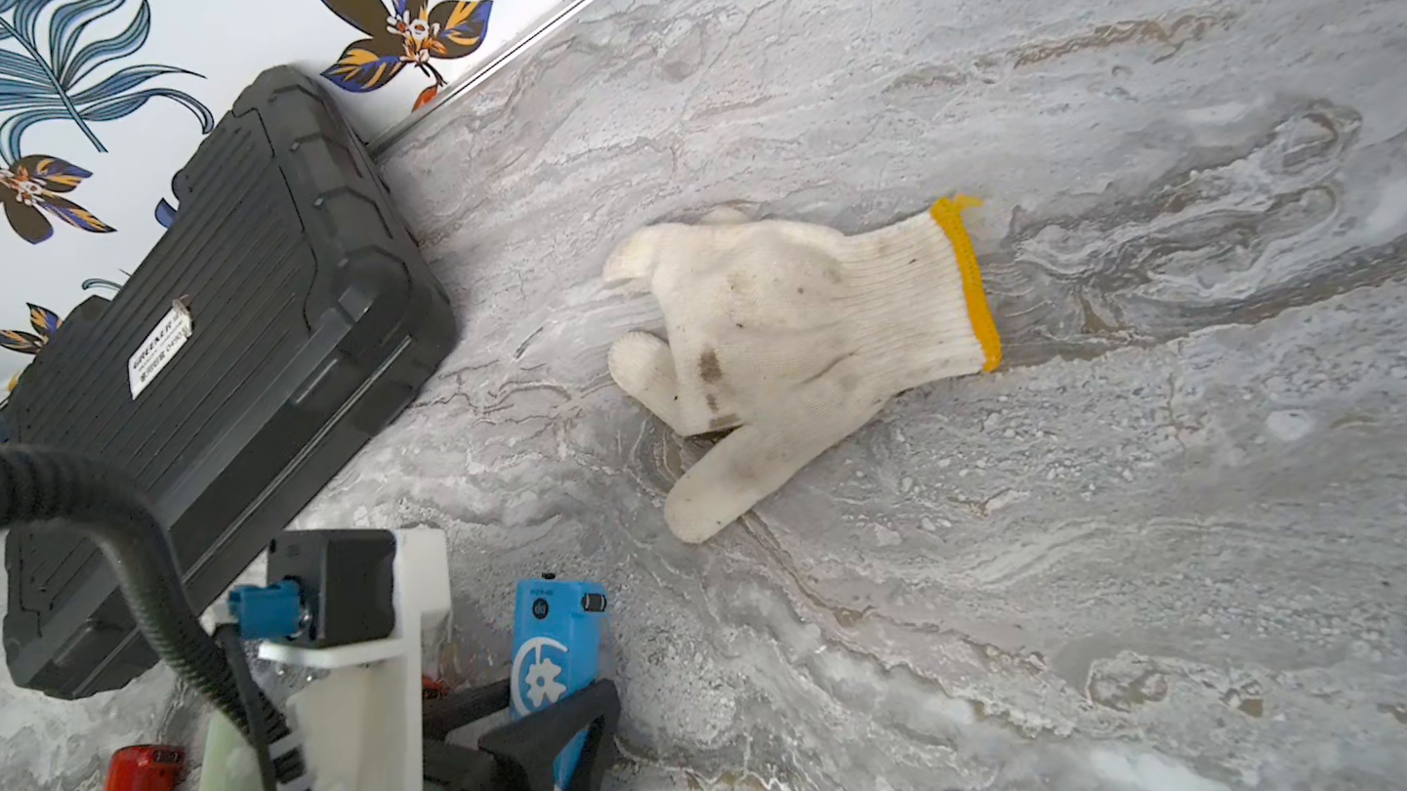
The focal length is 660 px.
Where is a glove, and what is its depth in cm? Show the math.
Position in the image: (811, 320)
Edges: (630, 394), (988, 311)
Size in the image = √((988 - 630)² + (394 - 311)²) = 367 px
Physical size ≈ 15.9 cm
Distance = focal length × physical size / size in the image = 660 × 15.9 / 367 = 28.6 cm
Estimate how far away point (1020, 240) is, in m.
0.273
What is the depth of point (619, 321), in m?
0.359
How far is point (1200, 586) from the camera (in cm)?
21.4
